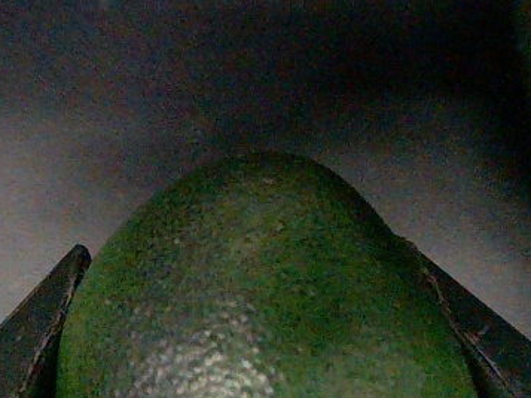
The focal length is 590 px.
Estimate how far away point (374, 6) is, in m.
0.133
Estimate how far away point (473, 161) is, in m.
0.133
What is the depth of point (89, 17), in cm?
13.4
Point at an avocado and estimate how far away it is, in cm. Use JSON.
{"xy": [256, 337], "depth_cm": 6.4}
